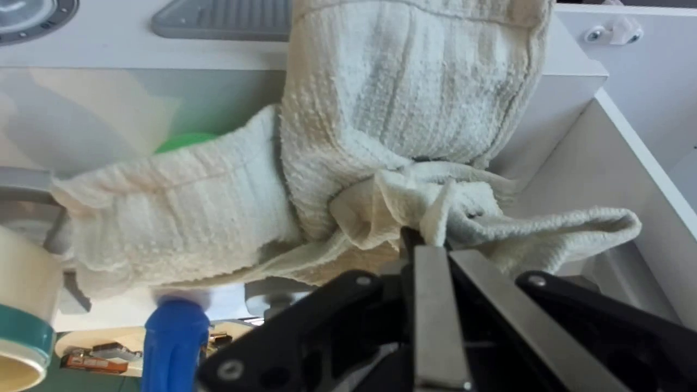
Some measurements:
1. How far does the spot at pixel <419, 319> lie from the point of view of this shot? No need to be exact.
about 0.09 m
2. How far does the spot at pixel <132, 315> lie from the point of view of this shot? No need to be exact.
about 0.38 m
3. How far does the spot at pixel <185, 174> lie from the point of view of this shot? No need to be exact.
about 0.16 m
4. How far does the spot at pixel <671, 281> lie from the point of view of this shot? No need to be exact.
about 0.17 m
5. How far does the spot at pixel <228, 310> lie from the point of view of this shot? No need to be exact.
about 0.39 m
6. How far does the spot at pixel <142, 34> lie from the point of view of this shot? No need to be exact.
about 0.18 m
